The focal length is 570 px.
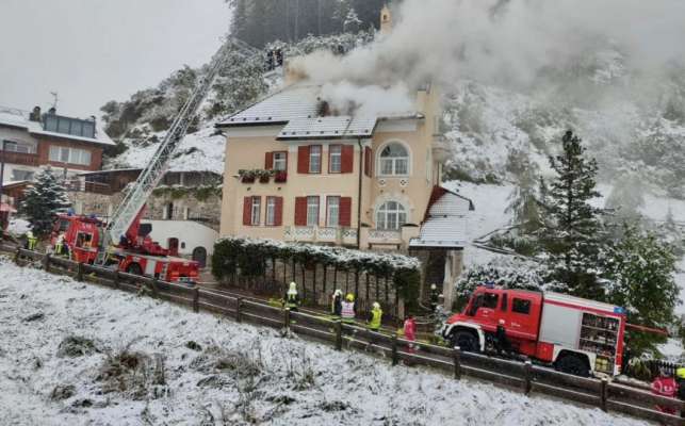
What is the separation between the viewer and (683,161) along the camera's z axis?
227 ft

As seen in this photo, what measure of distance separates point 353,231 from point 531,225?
1803 centimetres

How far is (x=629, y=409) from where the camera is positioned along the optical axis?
1358 cm

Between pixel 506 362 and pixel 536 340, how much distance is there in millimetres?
3370

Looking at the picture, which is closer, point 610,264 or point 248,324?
point 248,324

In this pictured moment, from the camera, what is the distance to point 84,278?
23.7 meters

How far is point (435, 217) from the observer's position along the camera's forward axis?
3225 centimetres

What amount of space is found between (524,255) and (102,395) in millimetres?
30068

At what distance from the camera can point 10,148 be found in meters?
52.1

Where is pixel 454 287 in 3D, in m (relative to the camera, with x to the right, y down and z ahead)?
(5.72, 3.79, 29.27)

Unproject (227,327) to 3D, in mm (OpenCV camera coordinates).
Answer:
(-3756, 3739, 18688)

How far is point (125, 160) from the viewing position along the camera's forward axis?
55594 mm

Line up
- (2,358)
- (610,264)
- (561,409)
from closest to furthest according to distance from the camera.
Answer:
(561,409), (2,358), (610,264)

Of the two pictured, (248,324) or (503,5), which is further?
(503,5)

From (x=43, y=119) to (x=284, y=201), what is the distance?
33080mm

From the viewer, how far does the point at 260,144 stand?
35219mm

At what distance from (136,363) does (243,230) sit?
17442 millimetres

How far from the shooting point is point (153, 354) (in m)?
16.9

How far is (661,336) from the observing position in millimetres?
23188

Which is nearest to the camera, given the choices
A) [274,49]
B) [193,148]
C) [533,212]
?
[533,212]

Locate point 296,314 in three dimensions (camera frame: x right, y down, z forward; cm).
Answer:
(-146, 324, 1820)

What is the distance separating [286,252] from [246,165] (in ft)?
28.8

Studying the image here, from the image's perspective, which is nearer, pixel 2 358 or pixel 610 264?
pixel 2 358
